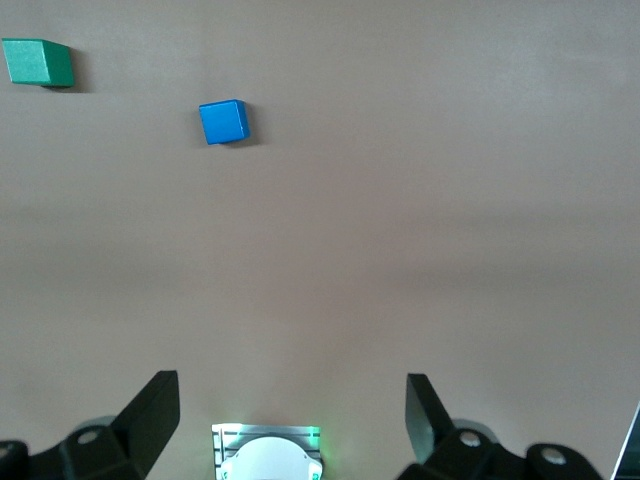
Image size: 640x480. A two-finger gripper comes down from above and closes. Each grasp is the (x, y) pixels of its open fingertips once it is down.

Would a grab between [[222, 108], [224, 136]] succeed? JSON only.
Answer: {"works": false, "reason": "too_narrow"}

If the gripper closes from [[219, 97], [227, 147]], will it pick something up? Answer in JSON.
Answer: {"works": true}

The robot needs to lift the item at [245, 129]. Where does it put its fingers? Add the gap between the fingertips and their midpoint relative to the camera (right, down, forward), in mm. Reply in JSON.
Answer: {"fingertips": [[201, 127], [254, 117]], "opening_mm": 73, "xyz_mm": [-127, -161, 520]}

